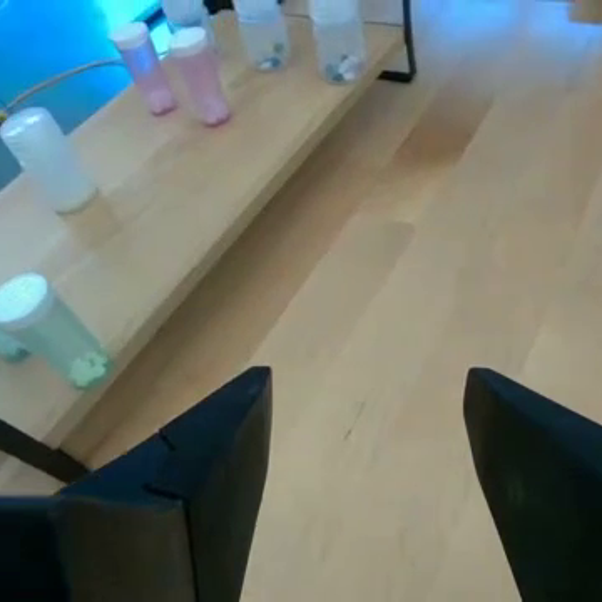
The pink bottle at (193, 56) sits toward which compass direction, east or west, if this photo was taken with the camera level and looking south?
east
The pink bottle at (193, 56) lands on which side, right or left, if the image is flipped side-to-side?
right
